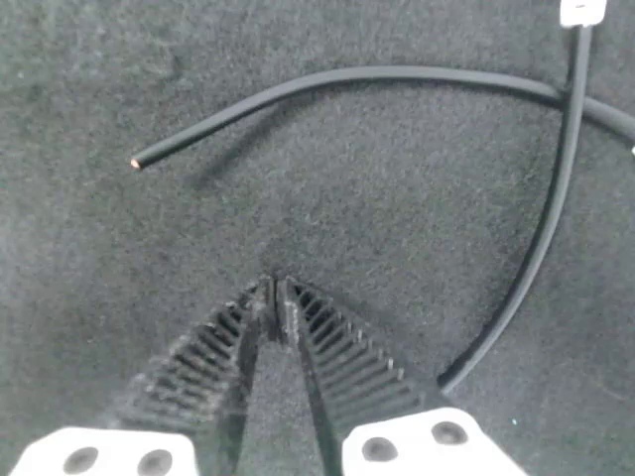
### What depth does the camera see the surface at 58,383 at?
The depth is 0.135 metres.

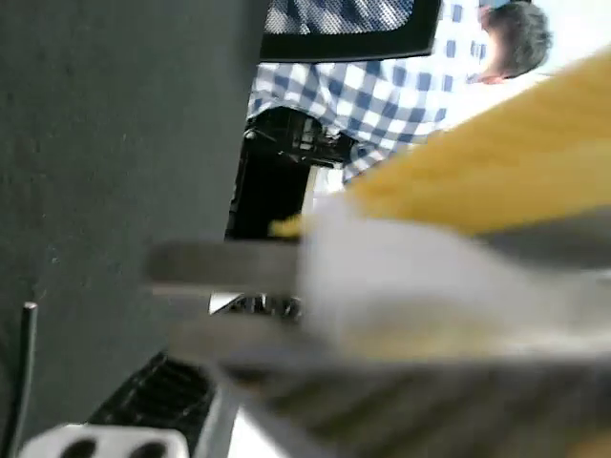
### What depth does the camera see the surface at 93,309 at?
The depth is 0.287 metres.

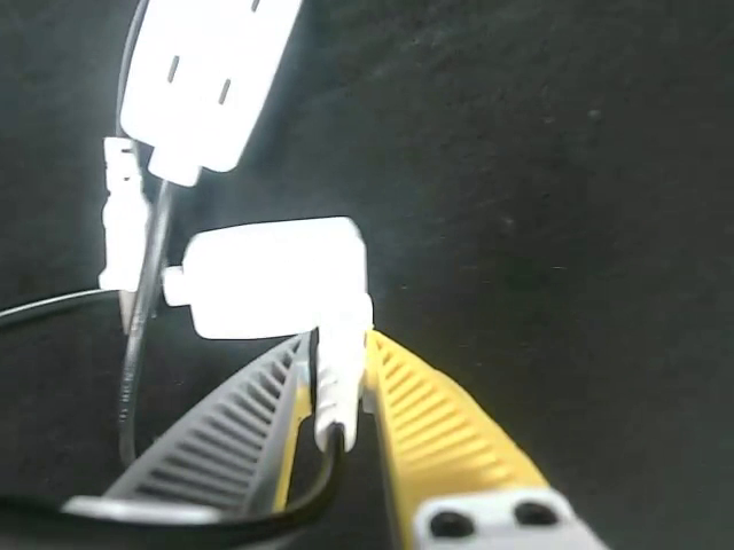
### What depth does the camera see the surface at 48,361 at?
The depth is 0.164 metres.

